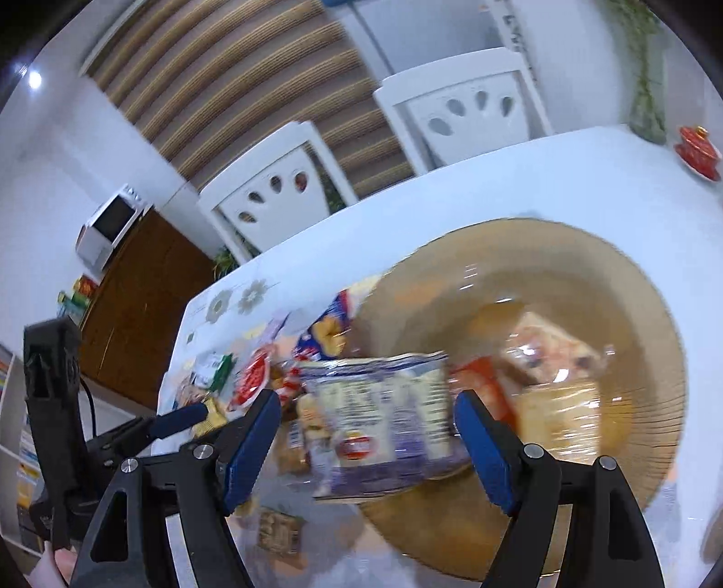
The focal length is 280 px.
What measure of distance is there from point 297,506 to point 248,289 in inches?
15.86

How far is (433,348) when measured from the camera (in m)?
0.25

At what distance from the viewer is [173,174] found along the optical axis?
137.3 centimetres

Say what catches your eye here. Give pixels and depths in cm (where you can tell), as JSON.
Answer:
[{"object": "purple-and-cream snack bag", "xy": [385, 408], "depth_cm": 16.4}, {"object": "red packet", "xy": [480, 380], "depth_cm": 20.0}, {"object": "amber ribbed glass plate", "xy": [635, 289]}, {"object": "clear-wrapped pastry", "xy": [549, 344]}, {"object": "wrapped bread slice", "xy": [558, 408], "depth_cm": 13.2}]

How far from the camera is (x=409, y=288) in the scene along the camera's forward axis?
0.809 feet

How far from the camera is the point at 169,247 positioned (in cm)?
140.8

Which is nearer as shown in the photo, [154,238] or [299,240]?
[299,240]

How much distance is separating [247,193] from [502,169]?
56.6cm

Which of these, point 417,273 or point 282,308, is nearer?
point 417,273

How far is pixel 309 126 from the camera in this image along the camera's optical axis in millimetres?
538

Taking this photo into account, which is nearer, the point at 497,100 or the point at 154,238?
the point at 497,100

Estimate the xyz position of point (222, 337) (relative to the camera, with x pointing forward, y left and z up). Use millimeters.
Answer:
(472, 258, -75)

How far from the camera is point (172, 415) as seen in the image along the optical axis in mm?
182

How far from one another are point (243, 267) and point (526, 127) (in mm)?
714

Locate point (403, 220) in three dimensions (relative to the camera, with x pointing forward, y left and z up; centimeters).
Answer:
(41.2, -6.3, 11.2)

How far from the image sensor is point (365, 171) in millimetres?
1649

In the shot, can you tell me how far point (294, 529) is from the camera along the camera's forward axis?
0.20 metres

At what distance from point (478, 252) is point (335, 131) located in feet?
4.98
